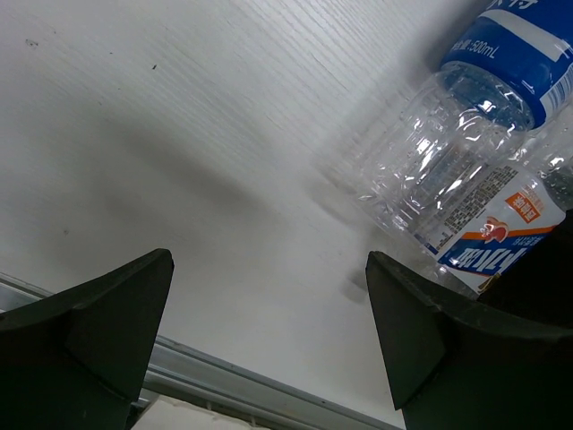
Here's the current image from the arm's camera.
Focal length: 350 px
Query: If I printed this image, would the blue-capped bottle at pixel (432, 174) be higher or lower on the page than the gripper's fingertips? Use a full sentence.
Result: The blue-capped bottle at pixel (432, 174) is higher in the image.
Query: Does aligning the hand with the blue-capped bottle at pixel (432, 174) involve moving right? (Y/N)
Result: Y.
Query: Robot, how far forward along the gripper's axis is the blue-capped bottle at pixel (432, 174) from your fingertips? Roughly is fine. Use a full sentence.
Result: The remaining forward travel before the fingers are even with the blue-capped bottle at pixel (432, 174) is 10 cm.
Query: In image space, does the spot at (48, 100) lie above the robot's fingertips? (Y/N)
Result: Y.
